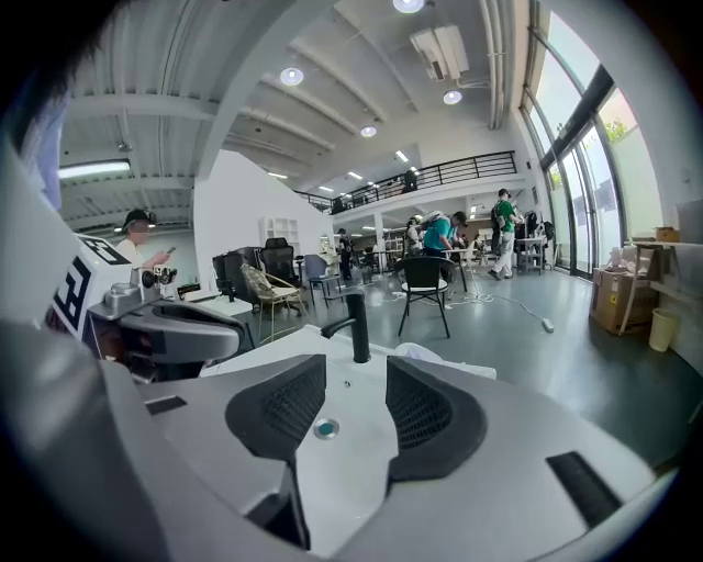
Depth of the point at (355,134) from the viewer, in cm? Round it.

545 cm

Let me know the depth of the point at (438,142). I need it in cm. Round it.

429 cm

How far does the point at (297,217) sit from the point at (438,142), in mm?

5270 mm

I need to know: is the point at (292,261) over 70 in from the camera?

yes

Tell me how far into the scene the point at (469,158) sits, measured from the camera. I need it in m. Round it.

3.85 m

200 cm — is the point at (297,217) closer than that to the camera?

no

